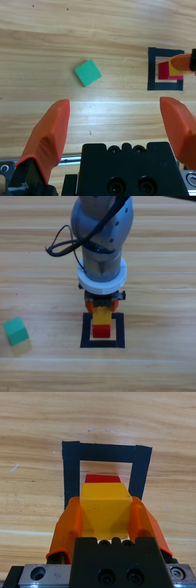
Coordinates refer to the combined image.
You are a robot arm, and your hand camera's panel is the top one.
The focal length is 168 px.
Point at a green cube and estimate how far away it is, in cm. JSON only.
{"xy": [87, 72], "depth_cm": 32.2}
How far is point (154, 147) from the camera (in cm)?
7.7
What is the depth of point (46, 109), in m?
0.344
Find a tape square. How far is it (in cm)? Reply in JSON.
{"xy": [152, 72], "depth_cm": 40.3}
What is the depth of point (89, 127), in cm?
36.8
